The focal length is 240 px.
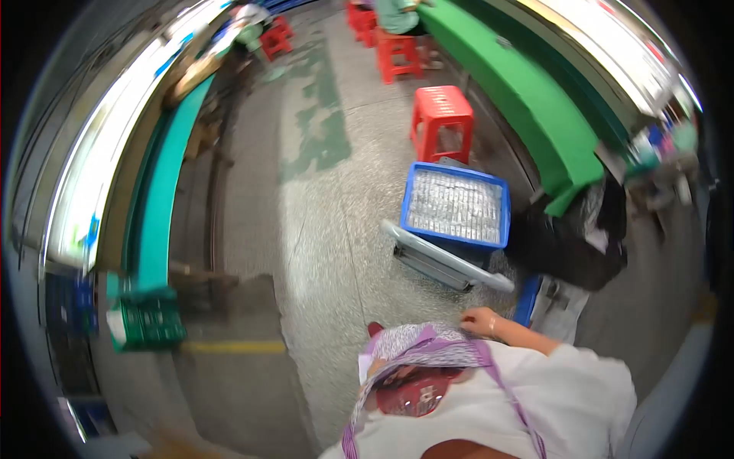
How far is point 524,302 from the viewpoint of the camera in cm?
108.7

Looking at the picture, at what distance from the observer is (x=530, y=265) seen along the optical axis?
42.80 inches

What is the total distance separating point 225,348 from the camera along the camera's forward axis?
150.6 cm

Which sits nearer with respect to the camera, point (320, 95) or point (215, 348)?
point (215, 348)

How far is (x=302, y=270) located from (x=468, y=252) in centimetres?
100.4

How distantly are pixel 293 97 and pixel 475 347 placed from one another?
7.703 feet

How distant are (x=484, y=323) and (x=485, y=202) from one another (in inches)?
31.93

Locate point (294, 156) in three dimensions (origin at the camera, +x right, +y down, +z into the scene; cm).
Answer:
(-56.6, -65.1, 170.2)

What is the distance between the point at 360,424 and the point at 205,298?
1975mm

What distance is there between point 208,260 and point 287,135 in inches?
49.03

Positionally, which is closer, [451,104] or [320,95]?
[451,104]

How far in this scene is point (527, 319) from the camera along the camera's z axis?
97.3cm

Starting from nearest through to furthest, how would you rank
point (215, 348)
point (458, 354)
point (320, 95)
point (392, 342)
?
point (458, 354) → point (392, 342) → point (215, 348) → point (320, 95)

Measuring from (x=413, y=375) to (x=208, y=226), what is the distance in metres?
2.010

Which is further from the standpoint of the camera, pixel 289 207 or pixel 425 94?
pixel 289 207

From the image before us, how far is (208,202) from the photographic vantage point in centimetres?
170.8

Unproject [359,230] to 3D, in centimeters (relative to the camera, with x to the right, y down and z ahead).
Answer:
(-4.0, -5.6, 146.4)

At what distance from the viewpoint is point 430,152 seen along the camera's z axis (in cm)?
134.2

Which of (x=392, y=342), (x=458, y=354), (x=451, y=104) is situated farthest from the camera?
(x=451, y=104)

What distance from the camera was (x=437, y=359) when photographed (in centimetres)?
26.9

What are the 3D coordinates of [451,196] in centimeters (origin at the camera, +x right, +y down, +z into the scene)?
(42.9, -21.7, 111.3)

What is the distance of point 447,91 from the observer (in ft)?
3.566

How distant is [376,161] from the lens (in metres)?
1.557
